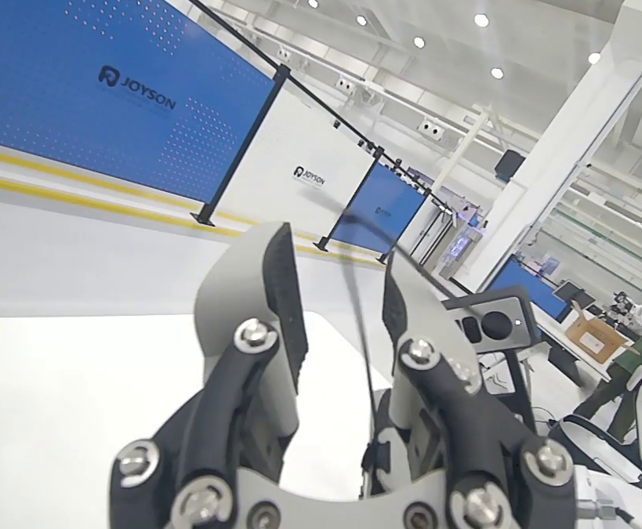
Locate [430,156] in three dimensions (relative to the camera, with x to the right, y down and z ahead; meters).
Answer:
(1.699, -1.678, 5.692)

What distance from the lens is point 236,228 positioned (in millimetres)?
2806

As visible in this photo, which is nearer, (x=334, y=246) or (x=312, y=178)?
(x=312, y=178)

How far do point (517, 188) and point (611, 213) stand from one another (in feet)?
6.10

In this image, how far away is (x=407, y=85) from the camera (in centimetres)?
567.7

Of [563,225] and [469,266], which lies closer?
[469,266]

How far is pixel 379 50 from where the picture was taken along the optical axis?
568.4 centimetres

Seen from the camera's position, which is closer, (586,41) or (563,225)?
(586,41)

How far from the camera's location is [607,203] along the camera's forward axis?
492.2 centimetres

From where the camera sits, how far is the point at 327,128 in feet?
9.12

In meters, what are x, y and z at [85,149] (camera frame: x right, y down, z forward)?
(-1.145, -0.561, 1.834)

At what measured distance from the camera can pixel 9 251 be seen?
1338 millimetres

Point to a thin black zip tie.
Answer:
(353, 305)

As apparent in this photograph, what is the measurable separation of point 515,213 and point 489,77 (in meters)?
2.37

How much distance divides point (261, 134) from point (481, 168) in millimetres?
4262

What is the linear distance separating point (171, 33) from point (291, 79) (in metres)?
0.82

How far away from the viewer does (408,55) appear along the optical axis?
5.62 meters

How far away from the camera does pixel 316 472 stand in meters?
0.41
